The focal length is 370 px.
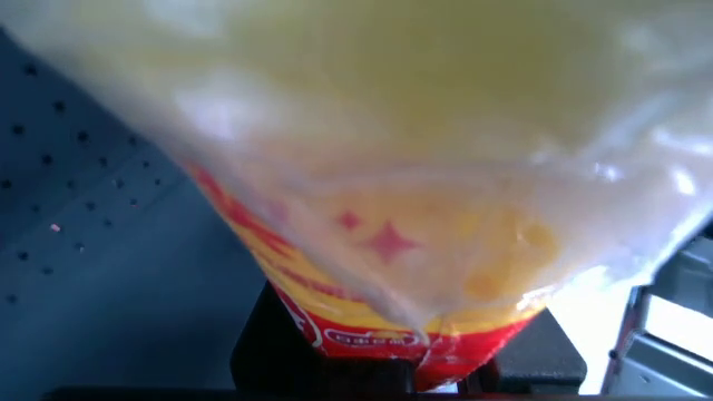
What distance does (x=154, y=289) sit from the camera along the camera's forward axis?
0.264 metres

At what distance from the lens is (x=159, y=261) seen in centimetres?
27.5

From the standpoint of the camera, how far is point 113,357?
0.772 feet

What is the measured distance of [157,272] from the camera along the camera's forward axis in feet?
0.888

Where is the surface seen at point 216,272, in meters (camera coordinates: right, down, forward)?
(-0.106, 0.051, 0.277)

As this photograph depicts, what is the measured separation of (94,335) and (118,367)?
0.097ft

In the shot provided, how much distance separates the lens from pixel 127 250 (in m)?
0.276

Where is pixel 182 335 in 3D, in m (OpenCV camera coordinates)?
(-0.120, 0.090, 0.251)

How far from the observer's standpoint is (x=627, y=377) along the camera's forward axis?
15.95 inches

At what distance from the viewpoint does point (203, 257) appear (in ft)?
0.927

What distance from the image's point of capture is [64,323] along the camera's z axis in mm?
242

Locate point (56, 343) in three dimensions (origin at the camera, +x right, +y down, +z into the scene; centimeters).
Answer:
(-19.5, 9.0, 23.4)

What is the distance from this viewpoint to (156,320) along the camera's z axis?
0.254 meters
